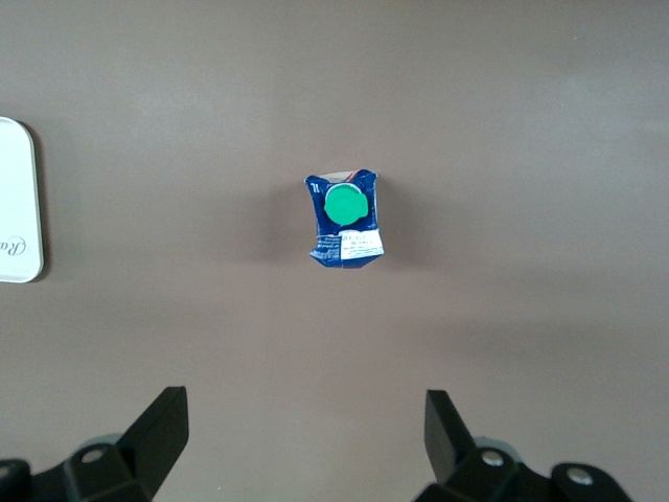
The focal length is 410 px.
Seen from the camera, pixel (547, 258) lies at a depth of 0.520 metres.
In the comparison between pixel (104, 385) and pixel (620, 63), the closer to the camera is pixel (620, 63).
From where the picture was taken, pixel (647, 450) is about 0.564 metres away.
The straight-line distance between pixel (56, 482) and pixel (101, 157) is 0.521 metres.
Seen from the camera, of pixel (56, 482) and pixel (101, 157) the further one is pixel (101, 157).
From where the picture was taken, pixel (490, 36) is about 0.472 metres away.
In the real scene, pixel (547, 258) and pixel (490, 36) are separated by 0.282 metres, point to point.
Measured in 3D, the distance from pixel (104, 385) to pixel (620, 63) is 0.807 metres.
